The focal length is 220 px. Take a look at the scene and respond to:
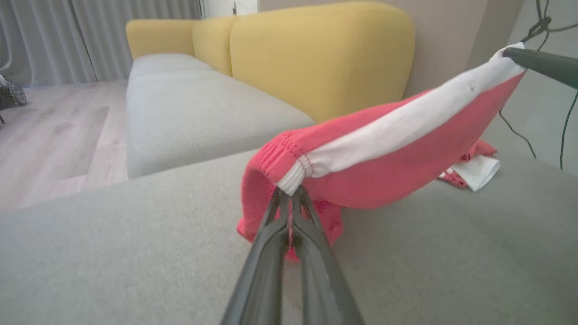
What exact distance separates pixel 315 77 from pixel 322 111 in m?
0.12

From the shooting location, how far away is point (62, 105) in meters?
1.66

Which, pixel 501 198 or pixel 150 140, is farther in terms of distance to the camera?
pixel 150 140

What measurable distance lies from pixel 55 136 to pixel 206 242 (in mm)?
1617

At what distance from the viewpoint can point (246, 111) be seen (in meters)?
0.67

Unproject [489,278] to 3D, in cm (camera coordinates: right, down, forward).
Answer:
(22.1, 13.6, 22.8)

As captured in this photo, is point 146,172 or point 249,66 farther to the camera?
point 249,66

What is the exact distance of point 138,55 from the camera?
1.94m

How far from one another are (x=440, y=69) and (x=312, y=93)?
401 millimetres

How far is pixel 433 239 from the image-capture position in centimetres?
26.1

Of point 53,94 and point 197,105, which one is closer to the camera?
point 197,105

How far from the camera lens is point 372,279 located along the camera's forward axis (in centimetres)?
21.6

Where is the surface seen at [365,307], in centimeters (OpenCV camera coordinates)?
(7.0, 13.8, 19.5)

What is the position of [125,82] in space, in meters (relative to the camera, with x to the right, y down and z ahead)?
(-1.736, -0.778, 2.300)

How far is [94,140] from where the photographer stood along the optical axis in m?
1.20

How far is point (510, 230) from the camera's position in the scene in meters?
0.28

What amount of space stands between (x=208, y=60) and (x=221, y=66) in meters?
0.30

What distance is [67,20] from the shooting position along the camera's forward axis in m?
2.02

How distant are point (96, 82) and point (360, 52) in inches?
110.50

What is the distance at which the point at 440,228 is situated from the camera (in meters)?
0.28

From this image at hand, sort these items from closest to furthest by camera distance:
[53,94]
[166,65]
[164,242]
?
[164,242]
[166,65]
[53,94]

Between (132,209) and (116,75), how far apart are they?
2921mm

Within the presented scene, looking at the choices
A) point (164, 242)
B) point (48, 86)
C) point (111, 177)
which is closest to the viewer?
point (164, 242)
